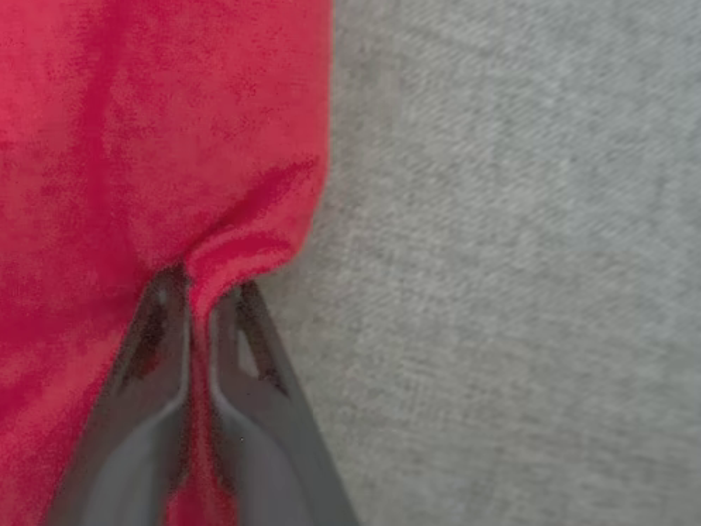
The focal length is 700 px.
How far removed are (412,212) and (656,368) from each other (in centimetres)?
4.6

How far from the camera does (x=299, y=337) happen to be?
108 mm

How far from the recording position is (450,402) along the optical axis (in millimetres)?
112

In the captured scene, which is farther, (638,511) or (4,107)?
(638,511)

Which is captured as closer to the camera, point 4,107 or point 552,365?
point 4,107

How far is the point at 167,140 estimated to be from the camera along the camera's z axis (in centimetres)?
10.5

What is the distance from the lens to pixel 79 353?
97 millimetres

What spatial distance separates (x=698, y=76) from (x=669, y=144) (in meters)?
0.013

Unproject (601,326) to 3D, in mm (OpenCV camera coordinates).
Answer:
(39, 10, 117)

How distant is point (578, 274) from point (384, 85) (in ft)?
0.140

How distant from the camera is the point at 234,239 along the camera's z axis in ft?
0.335

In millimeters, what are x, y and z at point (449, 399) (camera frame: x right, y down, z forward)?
(15, 21, 112)

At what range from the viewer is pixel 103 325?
101 mm

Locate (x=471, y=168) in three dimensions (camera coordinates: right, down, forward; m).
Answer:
(0.019, -0.015, 0.115)

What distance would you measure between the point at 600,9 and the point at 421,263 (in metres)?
0.052

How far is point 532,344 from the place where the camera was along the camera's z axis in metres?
0.115

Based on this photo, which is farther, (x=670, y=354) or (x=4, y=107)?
(x=670, y=354)

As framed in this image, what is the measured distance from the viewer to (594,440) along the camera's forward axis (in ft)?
0.379

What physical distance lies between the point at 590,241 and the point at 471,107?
0.028 metres

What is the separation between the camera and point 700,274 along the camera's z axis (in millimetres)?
121
